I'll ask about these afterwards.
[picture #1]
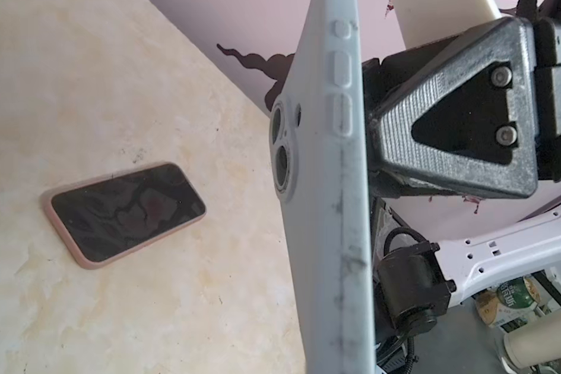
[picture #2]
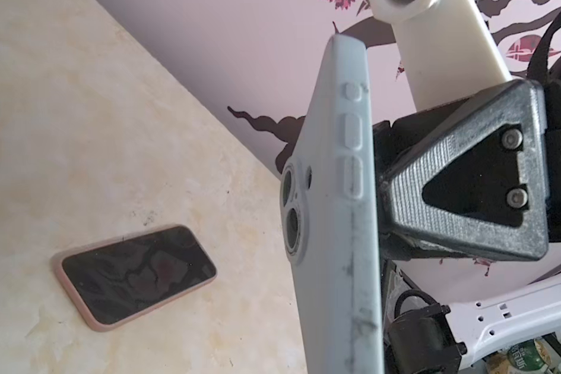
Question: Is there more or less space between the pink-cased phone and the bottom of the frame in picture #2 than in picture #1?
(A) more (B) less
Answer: (B) less

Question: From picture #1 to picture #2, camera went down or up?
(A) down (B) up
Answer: (B) up

